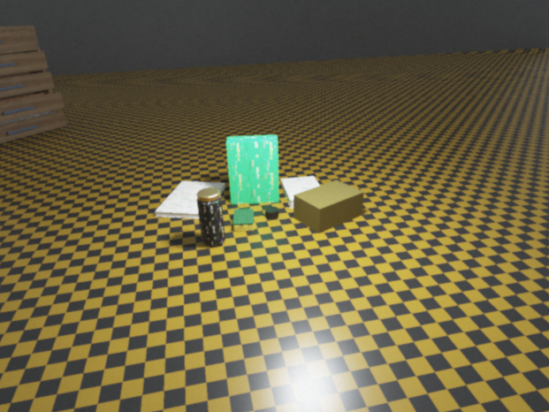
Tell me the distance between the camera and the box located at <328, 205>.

1108 millimetres

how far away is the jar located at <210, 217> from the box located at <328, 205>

326 millimetres

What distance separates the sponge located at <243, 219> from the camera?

1158 millimetres

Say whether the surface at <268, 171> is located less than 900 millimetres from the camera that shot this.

No

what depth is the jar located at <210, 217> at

1033 millimetres

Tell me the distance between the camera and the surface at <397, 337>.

775 millimetres

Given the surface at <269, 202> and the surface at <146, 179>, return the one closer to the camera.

The surface at <269, 202>

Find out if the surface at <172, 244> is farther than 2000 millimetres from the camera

No

